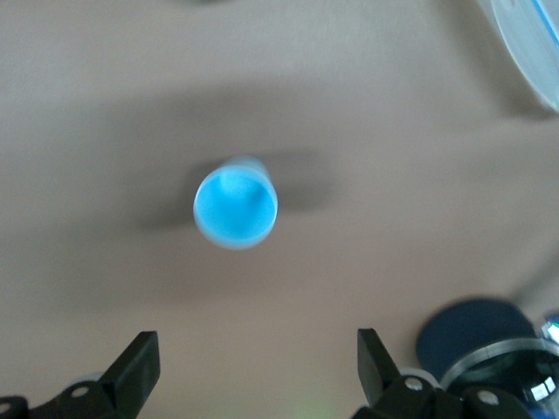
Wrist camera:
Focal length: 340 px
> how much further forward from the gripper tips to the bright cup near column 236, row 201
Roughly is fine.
22 centimetres
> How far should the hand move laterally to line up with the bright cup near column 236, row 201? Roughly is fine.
4 centimetres left
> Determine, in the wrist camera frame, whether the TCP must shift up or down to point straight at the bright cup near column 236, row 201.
up
